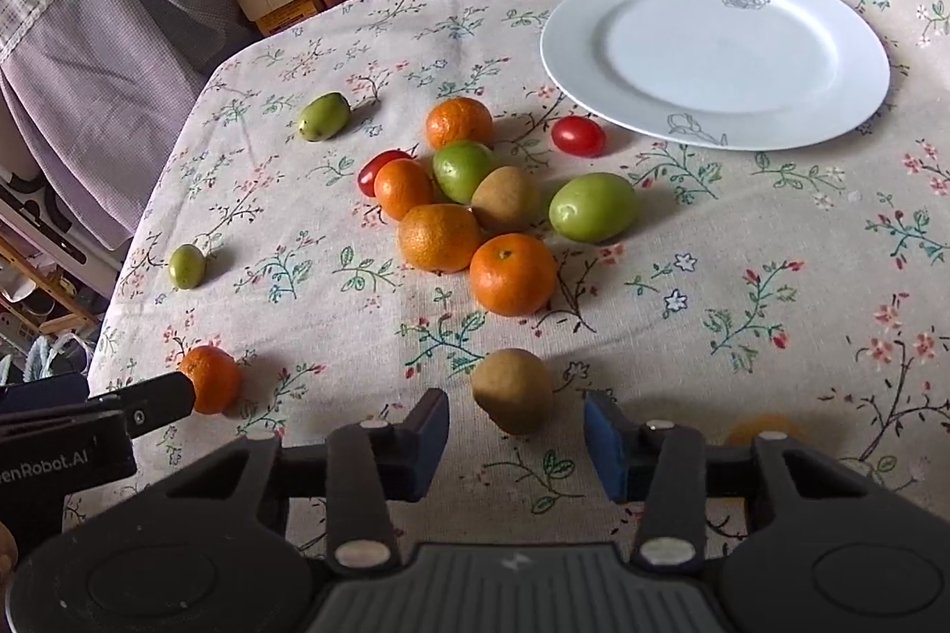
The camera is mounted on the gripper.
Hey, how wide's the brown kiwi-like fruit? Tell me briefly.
Around 3.0cm across.
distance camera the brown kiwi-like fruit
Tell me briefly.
That's 15.5cm.
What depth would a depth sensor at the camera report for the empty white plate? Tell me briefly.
Approximately 26.0cm.
